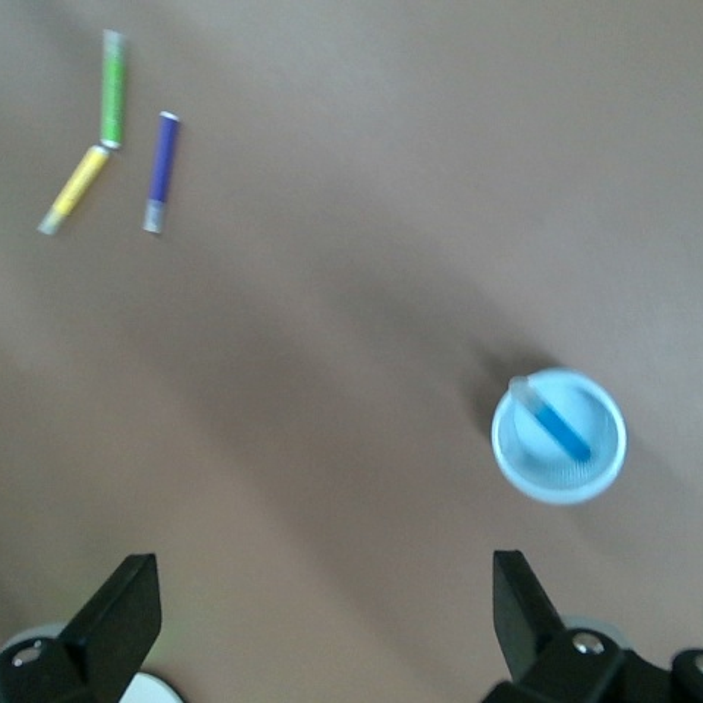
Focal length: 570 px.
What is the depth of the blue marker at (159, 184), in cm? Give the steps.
Real size ≈ 13.2 cm
Edge pixels: (152, 231), (170, 112)
Size in pixels = √((170 - 152)² + (231 - 112)²) = 120 px
Distance = focal length × real size / size in pixels = 570 × 13.2 / 120 = 62.7 cm
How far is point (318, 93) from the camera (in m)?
0.565
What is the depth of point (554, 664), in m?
0.098
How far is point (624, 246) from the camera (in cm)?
46.3
